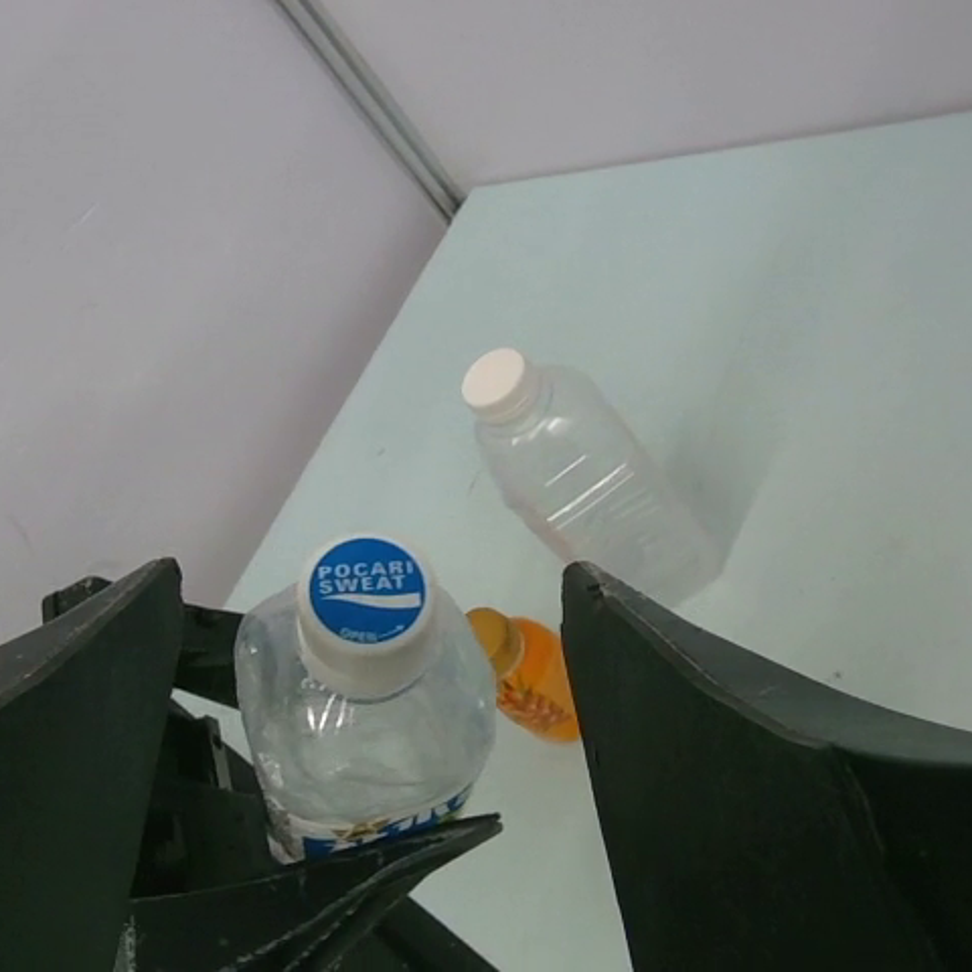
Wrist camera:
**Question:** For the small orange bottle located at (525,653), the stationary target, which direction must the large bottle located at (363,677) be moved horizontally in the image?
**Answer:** right

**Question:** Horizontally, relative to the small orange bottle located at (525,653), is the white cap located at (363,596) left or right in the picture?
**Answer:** left

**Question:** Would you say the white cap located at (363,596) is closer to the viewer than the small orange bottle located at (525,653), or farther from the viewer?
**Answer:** closer

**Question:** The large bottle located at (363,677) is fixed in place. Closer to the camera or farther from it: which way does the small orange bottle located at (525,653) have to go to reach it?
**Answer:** closer

